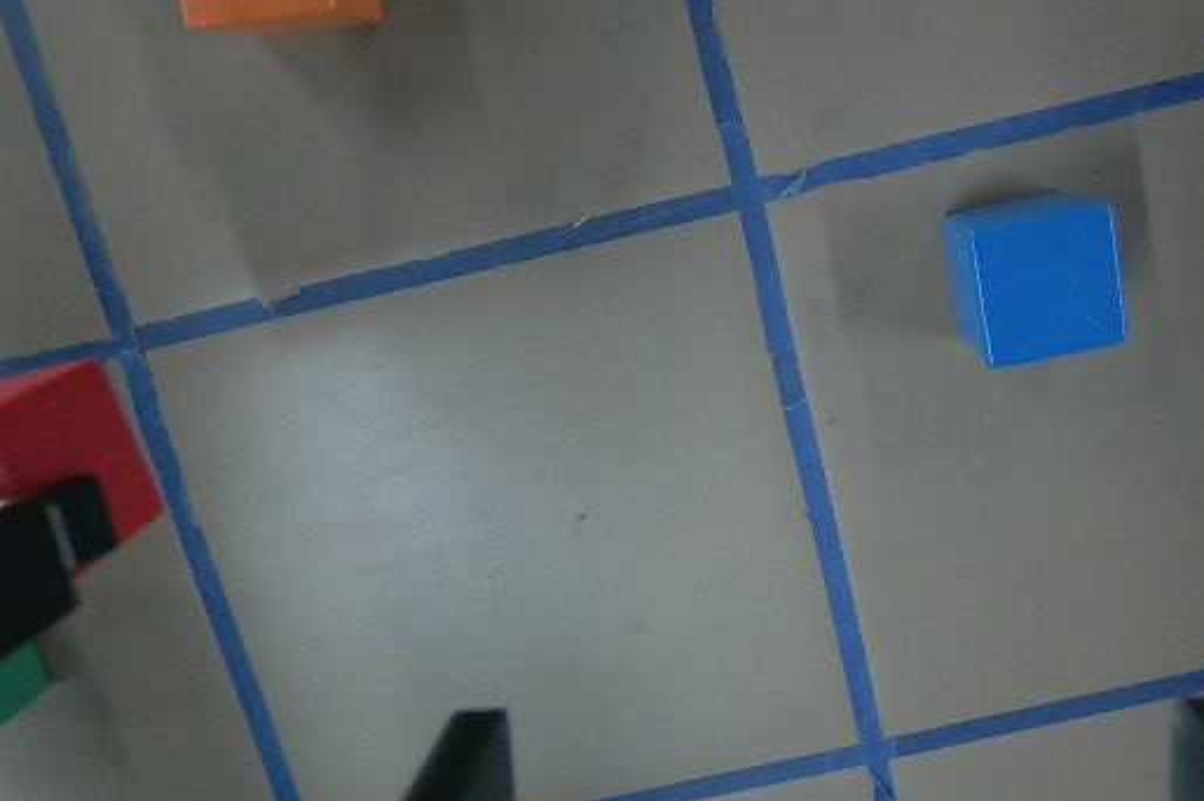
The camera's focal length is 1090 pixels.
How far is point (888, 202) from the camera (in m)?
0.410
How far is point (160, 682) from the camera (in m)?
0.449
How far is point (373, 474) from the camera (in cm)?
43.1
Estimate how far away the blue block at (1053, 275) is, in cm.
37.9
